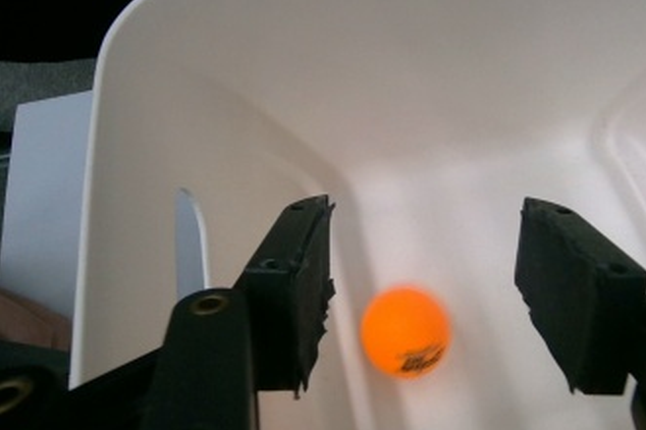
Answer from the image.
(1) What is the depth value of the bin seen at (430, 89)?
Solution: 8 inches.
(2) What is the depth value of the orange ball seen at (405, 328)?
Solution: 8 inches.
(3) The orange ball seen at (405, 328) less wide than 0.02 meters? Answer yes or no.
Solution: No.
